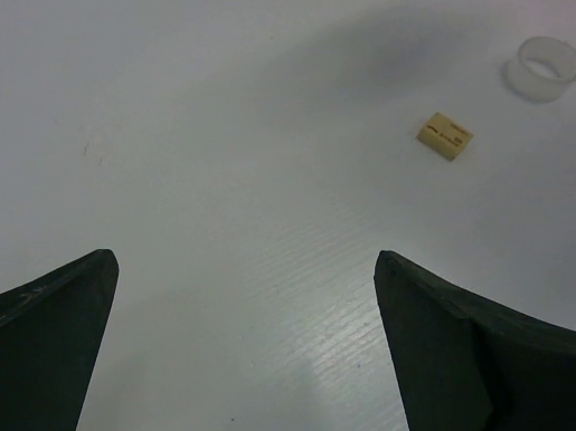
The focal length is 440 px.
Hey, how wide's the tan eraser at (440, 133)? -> Approx. 1.2 inches.
